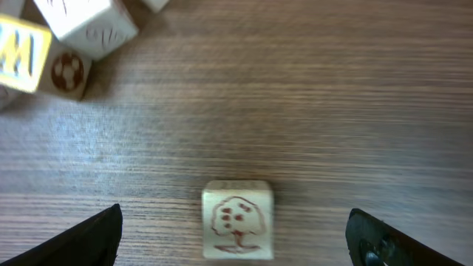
range to the cube seen at column 237, row 200 from gripper tips: 1.3 cm.
